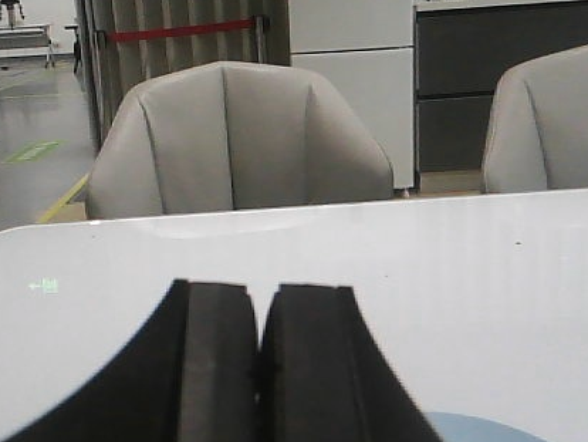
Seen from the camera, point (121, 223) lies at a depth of 35 inches.
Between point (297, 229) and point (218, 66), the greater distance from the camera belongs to point (218, 66).
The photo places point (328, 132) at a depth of 45 inches.
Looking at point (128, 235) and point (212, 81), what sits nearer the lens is point (128, 235).
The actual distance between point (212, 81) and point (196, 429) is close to 45 inches.
